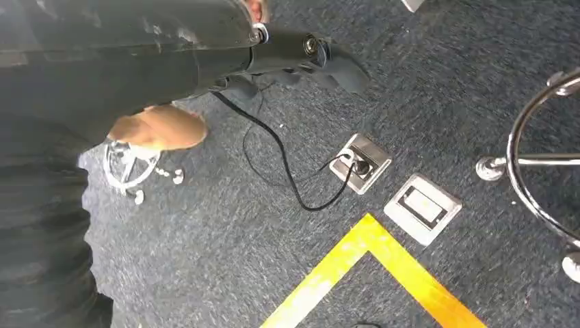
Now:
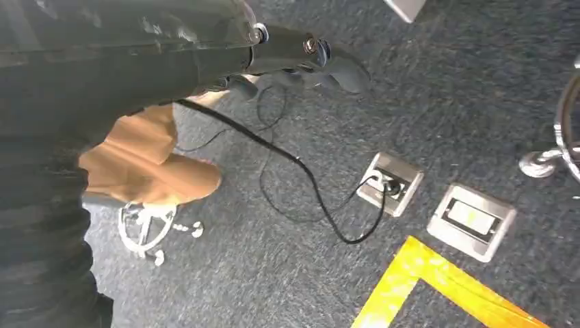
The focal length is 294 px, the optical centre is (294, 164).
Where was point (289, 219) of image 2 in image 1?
[264, 180]
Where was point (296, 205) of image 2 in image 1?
[273, 169]
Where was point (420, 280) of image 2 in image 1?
[367, 252]
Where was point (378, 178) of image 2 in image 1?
[350, 157]
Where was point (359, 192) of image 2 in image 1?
[331, 167]
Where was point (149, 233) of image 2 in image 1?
[132, 172]
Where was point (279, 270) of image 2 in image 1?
[247, 225]
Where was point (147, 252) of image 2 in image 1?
[128, 190]
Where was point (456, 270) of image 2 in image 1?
[400, 248]
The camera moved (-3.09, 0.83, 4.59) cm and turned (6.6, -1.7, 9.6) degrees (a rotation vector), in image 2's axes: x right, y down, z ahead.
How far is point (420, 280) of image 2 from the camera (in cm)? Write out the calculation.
In image 1: (367, 252)
Lens distortion: small
Corrected for the turn = (367, 252) rotated by (-6.6, 1.7, -9.6) degrees = (397, 276)
Disparity in x = 397 - 420 = -23 px
Pixels from centre = 397 - 294 = 103 px
Depth = (focal length * move right - pixels from centre * move ahead) / disparity = (294 * (-3.09) - 103 * 4.59) / (-23) = (-908.46 - 472.77) / (-23) = -1381.23 / (-23) = 60.1 cm
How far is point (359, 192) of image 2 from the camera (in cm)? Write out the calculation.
In image 1: (331, 167)
Lens distortion: small
Corrected for the turn = (331, 167) rotated by (-6.6, 1.7, -9.6) degrees = (343, 194)
Disparity in x = 343 - 359 = -16 px
Pixels from centre = 343 - 294 = 49 px
Depth = (focal length * move right - pixels from centre * move ahead) / disparity = (294 * (-3.09) - 49 * 4.59) / (-16) = (-908.46 - 224.91) / (-16) = -1133.37 / (-16) = 70.8 cm
